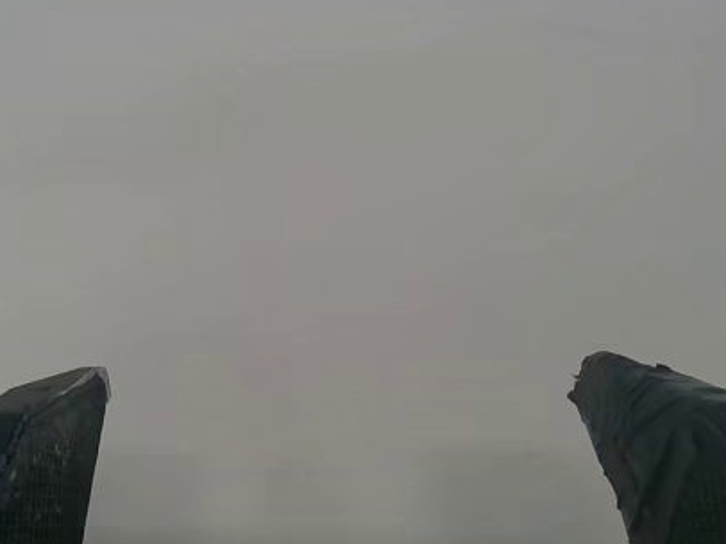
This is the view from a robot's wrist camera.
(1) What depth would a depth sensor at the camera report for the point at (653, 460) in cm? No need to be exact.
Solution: 8 cm
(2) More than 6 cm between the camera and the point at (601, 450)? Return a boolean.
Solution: true
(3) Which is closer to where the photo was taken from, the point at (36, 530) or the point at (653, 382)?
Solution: the point at (36, 530)
